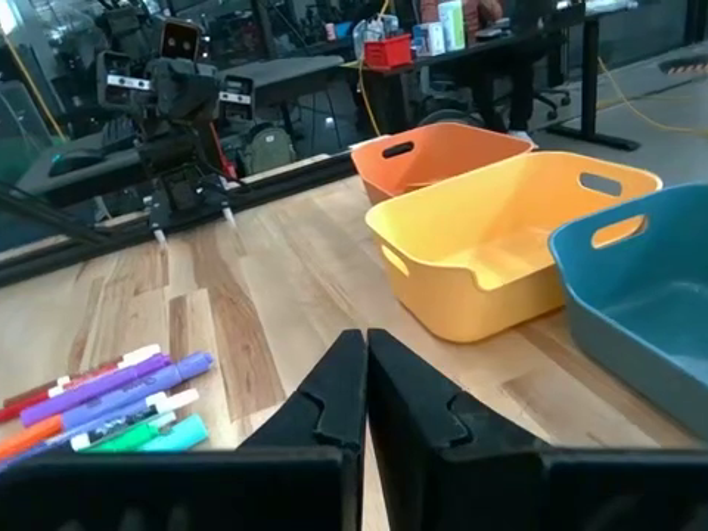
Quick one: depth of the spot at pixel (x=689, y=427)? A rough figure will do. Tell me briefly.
Looks like 265 millimeters.

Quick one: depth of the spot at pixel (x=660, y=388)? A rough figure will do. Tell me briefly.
Looks like 270 millimeters.

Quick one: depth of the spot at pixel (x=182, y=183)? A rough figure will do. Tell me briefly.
Looks like 696 millimeters.

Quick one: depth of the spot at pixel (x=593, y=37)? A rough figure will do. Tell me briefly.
Looks like 2825 millimeters.

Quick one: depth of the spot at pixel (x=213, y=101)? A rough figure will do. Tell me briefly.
Looks like 506 millimeters.

